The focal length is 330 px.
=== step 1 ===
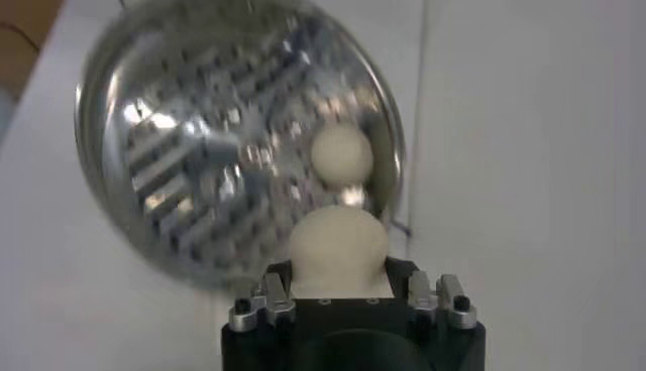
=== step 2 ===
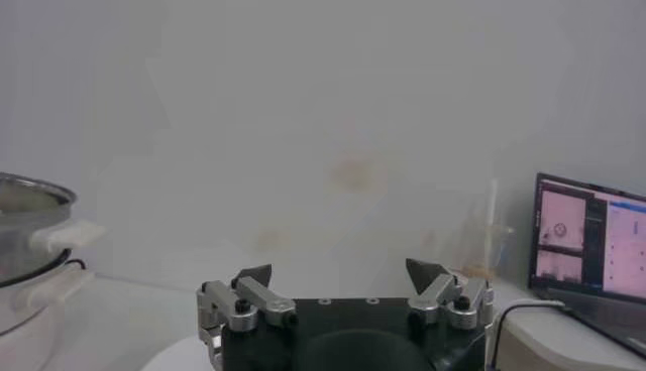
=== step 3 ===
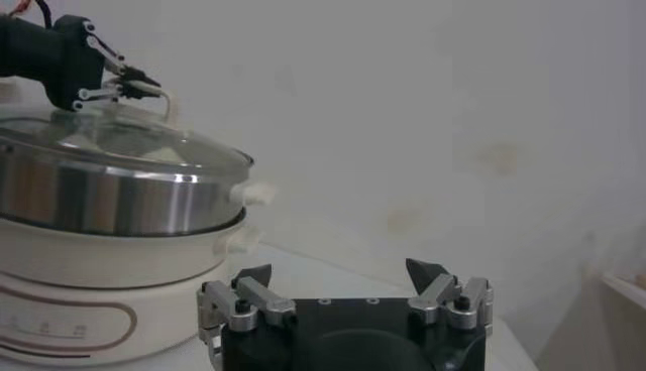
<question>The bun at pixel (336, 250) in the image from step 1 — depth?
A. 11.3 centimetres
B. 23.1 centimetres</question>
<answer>B</answer>
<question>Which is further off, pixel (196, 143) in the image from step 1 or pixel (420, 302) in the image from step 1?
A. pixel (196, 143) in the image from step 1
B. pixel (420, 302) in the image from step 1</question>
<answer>A</answer>
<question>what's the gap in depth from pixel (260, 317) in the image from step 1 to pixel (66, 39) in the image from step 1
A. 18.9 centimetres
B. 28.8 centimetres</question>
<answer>B</answer>
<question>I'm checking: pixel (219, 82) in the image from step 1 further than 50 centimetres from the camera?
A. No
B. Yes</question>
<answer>A</answer>
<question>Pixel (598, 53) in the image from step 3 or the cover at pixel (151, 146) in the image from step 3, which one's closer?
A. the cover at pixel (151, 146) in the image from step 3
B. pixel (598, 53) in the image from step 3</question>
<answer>A</answer>
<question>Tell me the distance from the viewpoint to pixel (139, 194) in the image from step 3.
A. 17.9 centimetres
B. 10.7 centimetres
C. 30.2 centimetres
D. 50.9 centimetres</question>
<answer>C</answer>
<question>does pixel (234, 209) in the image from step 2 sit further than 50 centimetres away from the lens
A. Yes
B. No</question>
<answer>A</answer>
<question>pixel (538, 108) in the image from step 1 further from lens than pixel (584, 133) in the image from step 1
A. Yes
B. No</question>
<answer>A</answer>
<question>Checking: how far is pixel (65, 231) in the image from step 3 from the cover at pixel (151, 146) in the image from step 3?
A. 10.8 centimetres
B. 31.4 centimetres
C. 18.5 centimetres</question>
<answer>A</answer>
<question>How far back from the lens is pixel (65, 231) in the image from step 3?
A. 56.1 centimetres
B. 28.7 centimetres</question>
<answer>B</answer>
